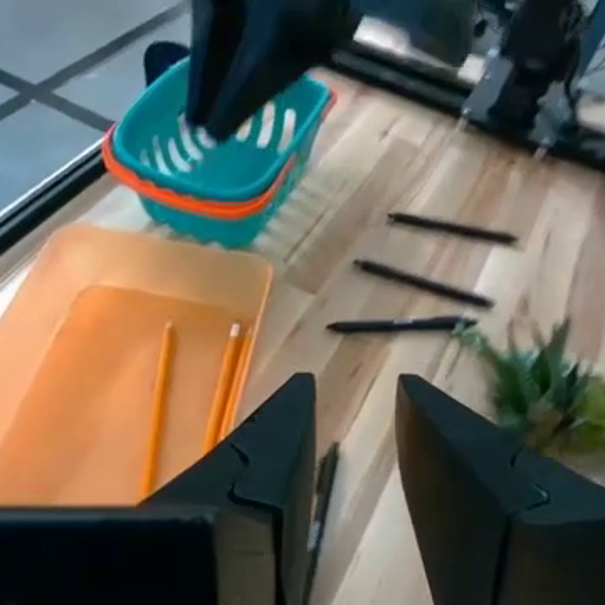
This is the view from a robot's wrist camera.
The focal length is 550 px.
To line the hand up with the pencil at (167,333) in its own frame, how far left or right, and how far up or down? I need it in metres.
The in-plane displacement from the gripper axis to the pencil at (167,333) amounts to 0.139m left and 0.128m down.
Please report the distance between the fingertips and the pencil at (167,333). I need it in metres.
The distance separating the pencil at (167,333) from the fingertips is 0.388m.
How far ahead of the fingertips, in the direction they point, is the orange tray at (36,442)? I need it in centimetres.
The fingertips would draw level with the orange tray at (36,442) after a forward move of 24.9cm.
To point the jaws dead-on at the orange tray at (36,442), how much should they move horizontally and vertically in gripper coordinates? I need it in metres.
The in-plane displacement from the gripper axis to the orange tray at (36,442) amounts to 0.220m left and 0.179m down.
